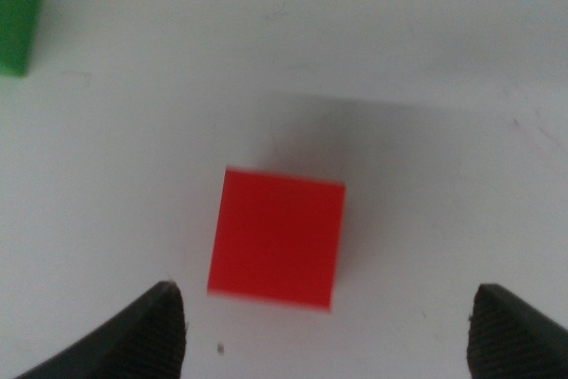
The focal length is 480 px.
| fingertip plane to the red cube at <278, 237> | 0.070 metres |
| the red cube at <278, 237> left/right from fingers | left 0.016 metres |
